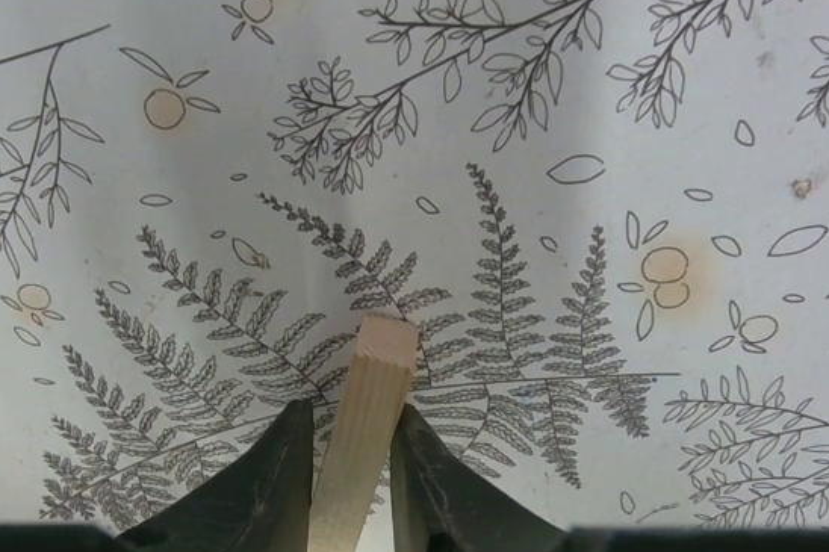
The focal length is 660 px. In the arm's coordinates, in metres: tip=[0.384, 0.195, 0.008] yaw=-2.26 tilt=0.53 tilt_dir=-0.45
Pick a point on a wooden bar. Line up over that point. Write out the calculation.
Wooden bar: pixel (362, 422)
Going straight down, the gripper lands at: (352, 419)
Offset right in the picture ≈ 0.003 m
Offset up in the picture ≈ 0.007 m
Picture right, in the arm's axes = (cos(yaw), sin(yaw)) = (cos(-2.26), sin(-2.26)) = (-0.636, -0.772)
Picture up, in the arm's axes = (-sin(yaw), cos(yaw)) = (0.772, -0.636)
Move = offset right × picture right + offset up × picture up = 0.003 × (-0.636, -0.772) + 0.007 × (0.772, -0.636) = (0.003, -0.007) m
Target = tip + move = (0.384, 0.195) + (0.003, -0.007) = (0.387, 0.188) m
Length of the move = √(0.003² + (-0.007)²) = 0.008 m
Lined up before moving (within 0.02 m)? 0.008 < 0.02, so yes
